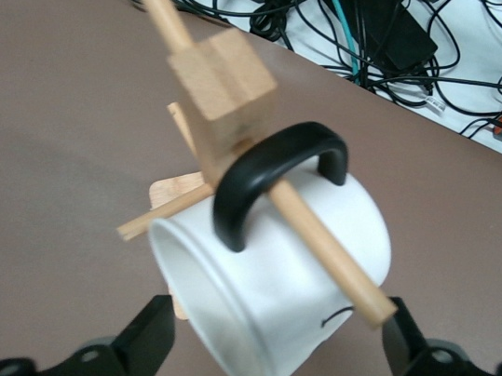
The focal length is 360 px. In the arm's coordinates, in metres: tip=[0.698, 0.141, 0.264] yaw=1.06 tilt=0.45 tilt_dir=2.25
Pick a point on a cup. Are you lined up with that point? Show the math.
Cup: at (278, 279)
Where the gripper would land: (278, 317)
Gap right in the image ~ -0.003 m
Gap up in the image ~ 0.014 m
Image right, in the arm's axes = (cos(yaw), sin(yaw)) = (cos(1.06), sin(1.06)) = (0.489, 0.872)
Image up, in the arm's axes = (-sin(yaw), cos(yaw)) = (-0.872, 0.489)
Move = gap right * image right + gap up * image up = -0.003 * (0.489, 0.872) + 0.014 * (-0.872, 0.489) = (-0.014, 0.004) m
Target = tip + move = (0.698, 0.141) + (-0.014, 0.004) = (0.684, 0.145) m
Distance to move = sqrt((-0.014)**2 + 0.004**2) = 0.015 m
Lined up (within 0.02 m)? 0.015 < 0.02, so yes
